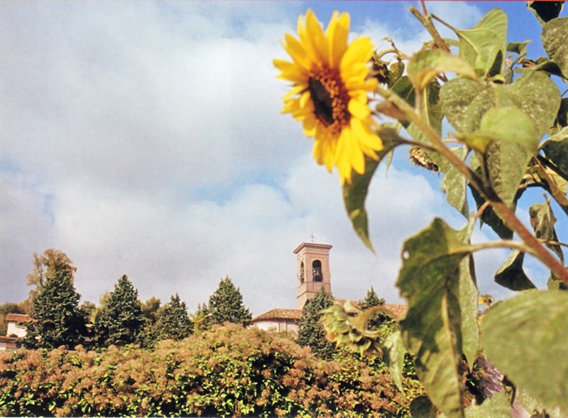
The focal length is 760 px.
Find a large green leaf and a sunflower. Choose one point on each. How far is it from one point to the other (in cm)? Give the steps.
Large green leaf: pixel (363, 184), depth: about 72.9 cm
Sunflower: pixel (331, 92), depth: about 72.3 cm
Offset across the image: about 9.2 cm
Depth offset = 72.9 - 72.3 = 0.6 cm
Distance = sqrt(offset across the image^2 + depth offset^2) = sqrt(9.2^2 + 0.6^2) = 9.2 cm
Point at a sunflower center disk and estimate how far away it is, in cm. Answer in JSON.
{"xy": [329, 98], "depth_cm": 73.5}
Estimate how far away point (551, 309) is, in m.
0.680
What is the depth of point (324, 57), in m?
0.732
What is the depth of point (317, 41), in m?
0.724
